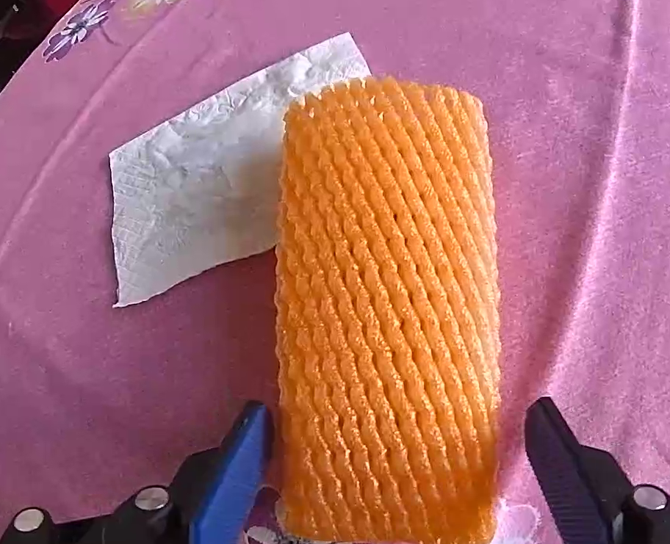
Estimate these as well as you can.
**Question:** Could you estimate how far point (522, 427) is from the camera? No need to be exact.
**Answer:** 12 cm

**Question:** distance camera point (286, 407)
No need to be exact.
**Answer:** 11 cm

**Question:** Depth of point (292, 199) from the viewer? No need to be exact.
**Answer:** 13 cm

